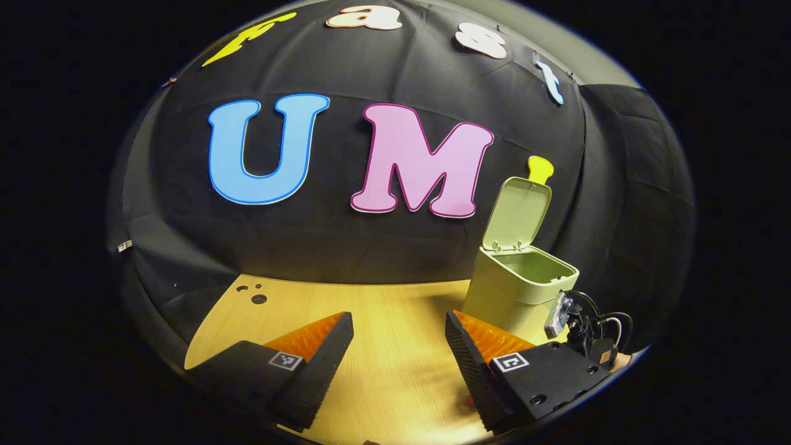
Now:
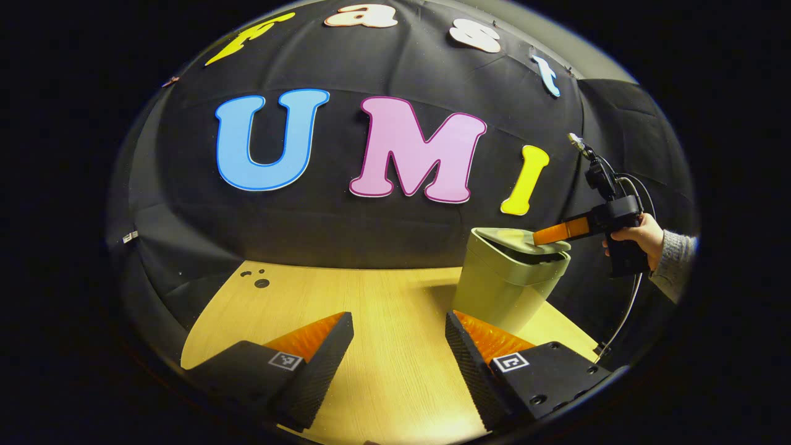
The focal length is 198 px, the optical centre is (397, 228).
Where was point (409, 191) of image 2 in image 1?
[413, 207]
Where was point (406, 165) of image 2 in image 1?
[411, 178]
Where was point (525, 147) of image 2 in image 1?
[531, 158]
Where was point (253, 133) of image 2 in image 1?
[247, 141]
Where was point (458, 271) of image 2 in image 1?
[464, 288]
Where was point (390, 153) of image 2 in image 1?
[394, 165]
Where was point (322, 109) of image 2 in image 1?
[322, 116]
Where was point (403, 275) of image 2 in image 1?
[406, 290]
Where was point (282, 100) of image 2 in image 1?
[278, 105]
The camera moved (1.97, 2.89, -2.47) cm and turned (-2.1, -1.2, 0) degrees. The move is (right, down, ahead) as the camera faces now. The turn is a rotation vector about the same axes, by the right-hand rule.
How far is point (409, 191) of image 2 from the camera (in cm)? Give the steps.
In image 1: (413, 207)
Lens distortion: small
Without the rotation = (413, 207) rotated by (2.1, 1.2, 0) degrees = (417, 200)
Parallax in y = 200 − 191 = 9 px, too small to triangulate
Depth ≈ 52.5 cm
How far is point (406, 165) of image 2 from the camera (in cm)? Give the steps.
In image 1: (411, 178)
Lens distortion: too large to triangulate
Depth ≈ 48.7 cm
